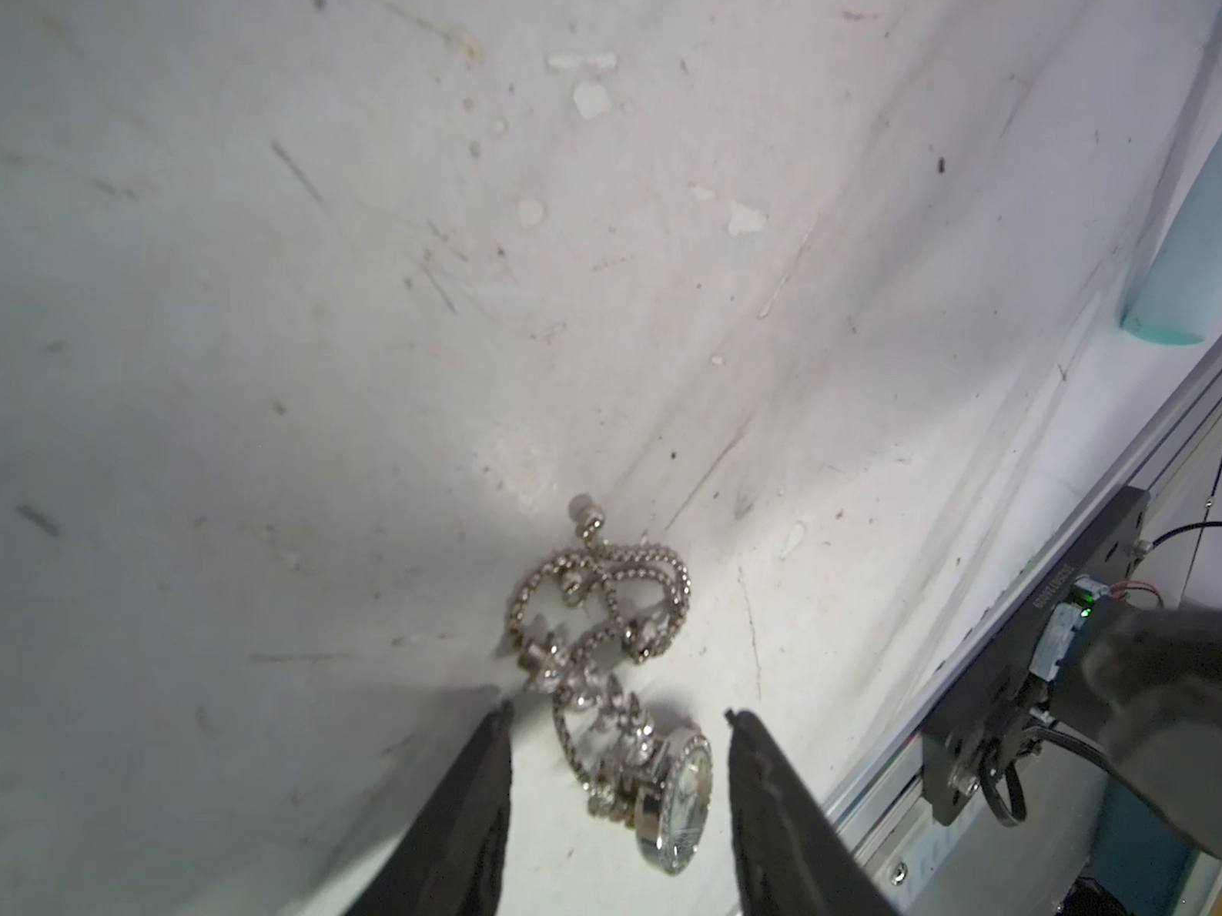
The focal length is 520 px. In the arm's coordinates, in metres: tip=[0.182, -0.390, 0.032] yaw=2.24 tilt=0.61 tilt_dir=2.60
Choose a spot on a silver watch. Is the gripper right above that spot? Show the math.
Silver watch: at (646, 773)
Going straight down, the gripper lands at: (593, 699)
Offset right in the picture ≈ 0.008 m
Offset up in the picture ≈ -0.017 m
Picture right, in the arm's axes = (cos(yaw), sin(yaw)) = (cos(2.24), sin(2.24)) = (-0.620, 0.784)
Picture up, in the arm's axes = (-sin(yaw), cos(yaw)) = (-0.784, -0.620)
Move = offset right × picture right + offset up × picture up = 0.008 × (-0.620, 0.784) + (-0.017) × (-0.784, -0.620) = (0.008, 0.017) m
New position = tip + move = (0.182, -0.390) + (0.008, 0.017) = (0.190, -0.373) m
Distance to move = √(0.008² + 0.017²) = 0.019 m
Lined up (within 0.02 m)? 0.019 < 0.02, so yes
